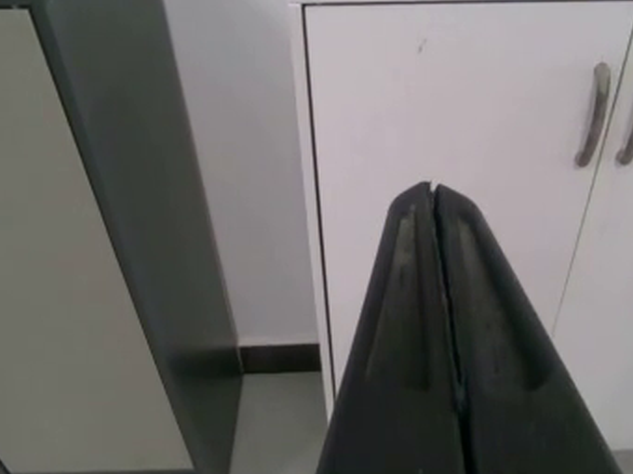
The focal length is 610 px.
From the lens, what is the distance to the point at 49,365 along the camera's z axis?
2.340 feet

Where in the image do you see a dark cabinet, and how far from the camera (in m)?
(134,184), 0.635 m

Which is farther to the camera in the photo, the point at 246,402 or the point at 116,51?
the point at 246,402

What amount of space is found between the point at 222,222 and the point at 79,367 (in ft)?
0.982

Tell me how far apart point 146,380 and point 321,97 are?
0.413 metres

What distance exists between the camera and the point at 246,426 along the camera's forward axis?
1.051 m

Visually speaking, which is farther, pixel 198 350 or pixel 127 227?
pixel 198 350

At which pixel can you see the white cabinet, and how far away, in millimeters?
[479, 131], 505 millimeters

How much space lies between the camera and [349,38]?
1.513ft

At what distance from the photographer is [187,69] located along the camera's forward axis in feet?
2.550

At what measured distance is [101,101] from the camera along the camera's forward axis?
0.557 meters

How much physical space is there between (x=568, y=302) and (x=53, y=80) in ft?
1.750

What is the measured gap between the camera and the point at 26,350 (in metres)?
0.700

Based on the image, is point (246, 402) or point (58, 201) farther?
point (246, 402)

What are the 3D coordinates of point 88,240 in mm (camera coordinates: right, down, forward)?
(-212, 3, 598)

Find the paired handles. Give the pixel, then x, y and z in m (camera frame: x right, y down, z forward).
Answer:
[598,114], at (0.234, -0.102, 0.483)

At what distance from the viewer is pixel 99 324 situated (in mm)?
670

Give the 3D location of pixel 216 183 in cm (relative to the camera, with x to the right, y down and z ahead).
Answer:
(-13.8, -7.7, 88.1)

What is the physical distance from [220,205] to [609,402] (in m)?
0.600

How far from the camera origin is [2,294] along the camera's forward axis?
0.645 meters
